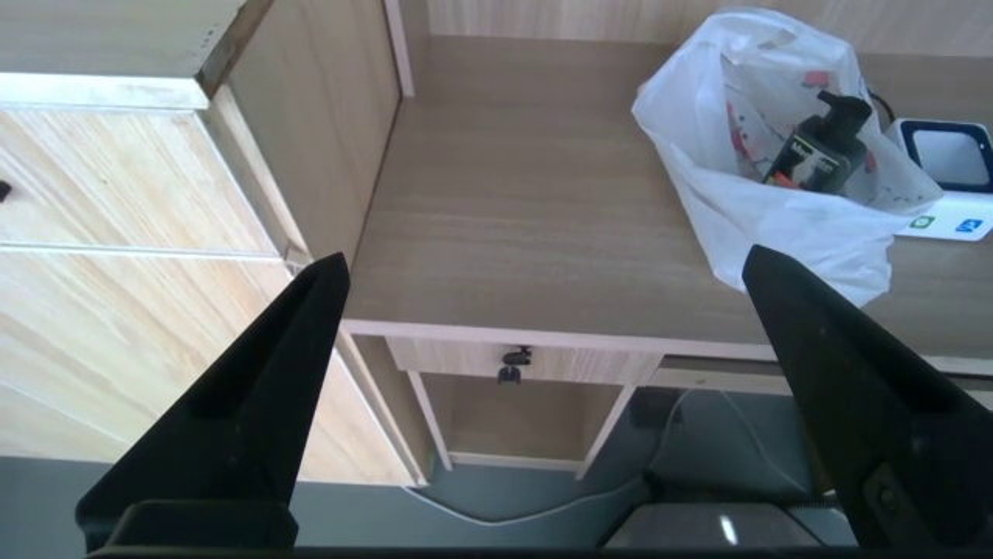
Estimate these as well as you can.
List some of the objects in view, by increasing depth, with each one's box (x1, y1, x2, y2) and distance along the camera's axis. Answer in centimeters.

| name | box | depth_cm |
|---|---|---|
| wooden cabinet | [0, 0, 430, 486] | 30.1 |
| black pump bottle | [763, 92, 872, 196] | 46.1 |
| white electronic device | [886, 118, 993, 241] | 50.1 |
| white plastic bag | [633, 9, 942, 306] | 57.2 |

